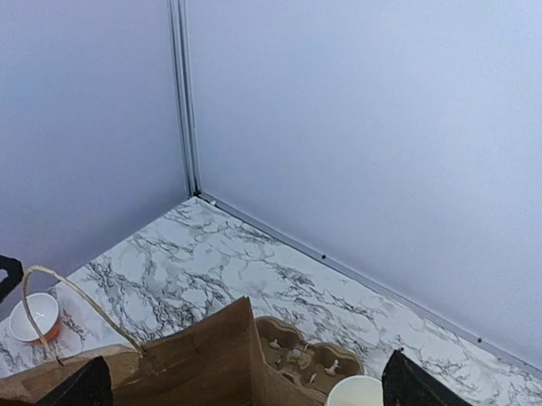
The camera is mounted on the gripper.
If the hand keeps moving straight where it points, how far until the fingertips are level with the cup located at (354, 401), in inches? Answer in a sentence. Measured along the approach axis, the fingertips are short of the cup located at (354, 401) by 6.1 in.
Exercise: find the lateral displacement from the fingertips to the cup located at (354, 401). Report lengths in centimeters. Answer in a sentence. The side-to-side move that centers the gripper on the cup located at (354, 401) is 14.6 cm to the right.
